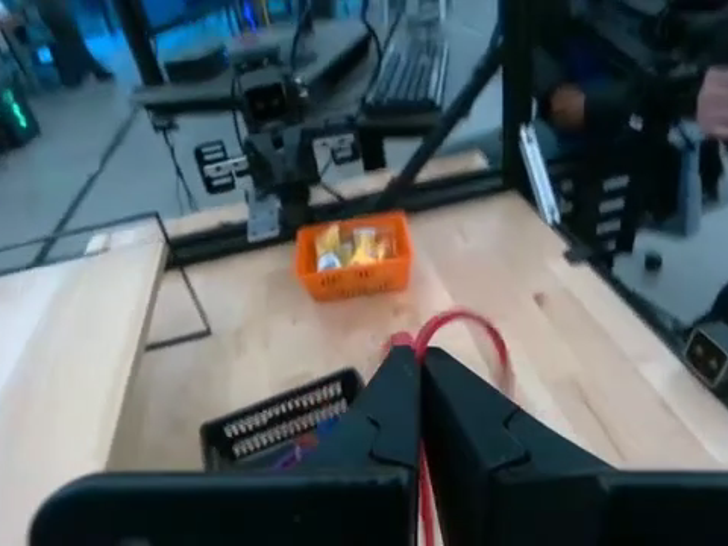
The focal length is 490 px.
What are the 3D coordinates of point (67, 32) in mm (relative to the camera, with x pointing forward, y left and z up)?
(4096, 2472, 2004)

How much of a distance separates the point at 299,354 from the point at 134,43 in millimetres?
885

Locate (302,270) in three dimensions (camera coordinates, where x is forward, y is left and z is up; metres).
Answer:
(0.659, 0.082, 0.003)

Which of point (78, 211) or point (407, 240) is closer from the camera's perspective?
point (407, 240)

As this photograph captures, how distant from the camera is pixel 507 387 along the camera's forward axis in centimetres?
50.7

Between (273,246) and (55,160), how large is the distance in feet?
11.573

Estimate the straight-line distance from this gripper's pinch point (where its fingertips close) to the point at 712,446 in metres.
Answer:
0.452

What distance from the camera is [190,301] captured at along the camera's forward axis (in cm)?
71.8

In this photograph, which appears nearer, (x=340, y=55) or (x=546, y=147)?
(x=546, y=147)

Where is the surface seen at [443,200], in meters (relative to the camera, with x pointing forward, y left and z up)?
(0.814, -0.132, 0.119)

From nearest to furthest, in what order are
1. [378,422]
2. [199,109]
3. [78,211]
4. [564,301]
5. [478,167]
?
[378,422], [564,301], [478,167], [199,109], [78,211]

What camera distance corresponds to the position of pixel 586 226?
87.4 cm

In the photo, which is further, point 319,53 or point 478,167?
point 319,53

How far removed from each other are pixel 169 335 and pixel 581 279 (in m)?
0.547

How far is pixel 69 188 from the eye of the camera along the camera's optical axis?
121.44 inches

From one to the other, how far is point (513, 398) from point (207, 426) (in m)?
0.301

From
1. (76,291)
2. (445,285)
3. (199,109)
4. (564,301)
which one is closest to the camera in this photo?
(76,291)

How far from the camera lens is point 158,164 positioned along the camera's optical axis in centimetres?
314.3

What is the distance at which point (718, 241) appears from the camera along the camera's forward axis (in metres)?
1.862

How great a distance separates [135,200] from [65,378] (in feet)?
8.722

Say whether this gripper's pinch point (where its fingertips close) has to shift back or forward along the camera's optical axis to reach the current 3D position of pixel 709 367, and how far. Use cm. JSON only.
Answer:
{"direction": "forward", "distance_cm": 34.5}

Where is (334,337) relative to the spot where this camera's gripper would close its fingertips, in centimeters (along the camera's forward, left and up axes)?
(50.2, 4.8, -6.0)

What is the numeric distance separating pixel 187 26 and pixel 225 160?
2.410ft

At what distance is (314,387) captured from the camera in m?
0.483

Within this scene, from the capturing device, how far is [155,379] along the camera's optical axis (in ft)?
1.972

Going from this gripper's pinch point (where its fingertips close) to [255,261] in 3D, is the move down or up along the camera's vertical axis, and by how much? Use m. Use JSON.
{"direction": "up", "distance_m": 0.038}

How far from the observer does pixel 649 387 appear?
480 millimetres
